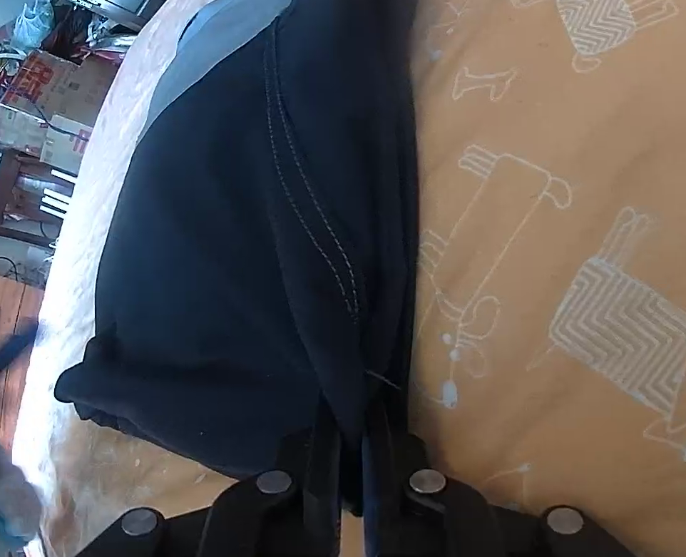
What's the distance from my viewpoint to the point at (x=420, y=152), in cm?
about 12.6 cm
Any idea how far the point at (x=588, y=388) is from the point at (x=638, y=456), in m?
about 0.017 m
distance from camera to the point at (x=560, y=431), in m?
about 0.074 m
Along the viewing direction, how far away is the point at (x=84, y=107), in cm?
about 154.4 cm
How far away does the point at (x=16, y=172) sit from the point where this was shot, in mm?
about 1580 mm
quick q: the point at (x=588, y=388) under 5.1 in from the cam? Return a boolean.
true
